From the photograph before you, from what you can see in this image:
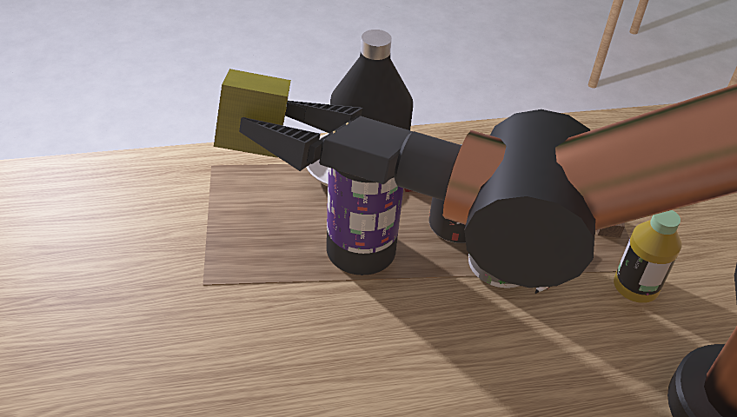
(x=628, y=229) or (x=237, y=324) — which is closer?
(x=237, y=324)

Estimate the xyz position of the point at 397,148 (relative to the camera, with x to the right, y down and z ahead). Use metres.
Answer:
(0.025, -0.053, 0.708)

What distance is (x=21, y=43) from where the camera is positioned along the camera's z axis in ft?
8.282

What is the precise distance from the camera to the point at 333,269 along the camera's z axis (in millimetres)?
994

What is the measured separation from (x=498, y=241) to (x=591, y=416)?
31.4 centimetres

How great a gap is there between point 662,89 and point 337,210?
1915 mm

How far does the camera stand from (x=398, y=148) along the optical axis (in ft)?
2.316

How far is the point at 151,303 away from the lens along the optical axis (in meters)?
0.944

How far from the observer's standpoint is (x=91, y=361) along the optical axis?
2.899 ft

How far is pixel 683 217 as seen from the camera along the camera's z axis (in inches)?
43.14

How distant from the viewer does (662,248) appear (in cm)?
92.3

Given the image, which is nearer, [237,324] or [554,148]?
[554,148]

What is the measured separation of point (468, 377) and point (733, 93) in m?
0.431

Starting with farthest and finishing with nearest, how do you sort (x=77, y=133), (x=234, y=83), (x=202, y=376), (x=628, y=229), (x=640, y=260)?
(x=77, y=133) → (x=628, y=229) → (x=640, y=260) → (x=202, y=376) → (x=234, y=83)

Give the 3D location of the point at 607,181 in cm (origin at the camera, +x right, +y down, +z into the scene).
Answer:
(18.6, -2.1, 63.3)

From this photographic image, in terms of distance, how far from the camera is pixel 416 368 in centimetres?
90.1

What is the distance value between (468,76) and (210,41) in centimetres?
82.7
